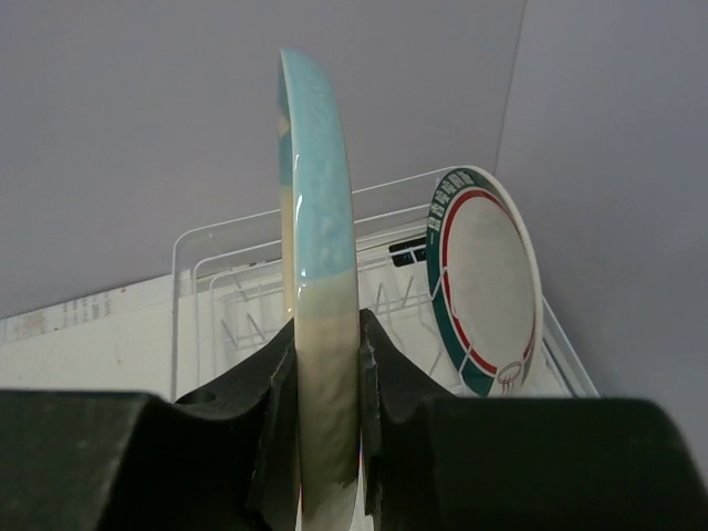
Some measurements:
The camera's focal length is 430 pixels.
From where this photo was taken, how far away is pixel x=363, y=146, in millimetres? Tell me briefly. That's 473 millimeters.
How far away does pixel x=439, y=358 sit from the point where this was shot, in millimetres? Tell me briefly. 447 millimeters or so.
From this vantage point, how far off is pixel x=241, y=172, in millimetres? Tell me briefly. It's roughly 465 millimeters from the lens.
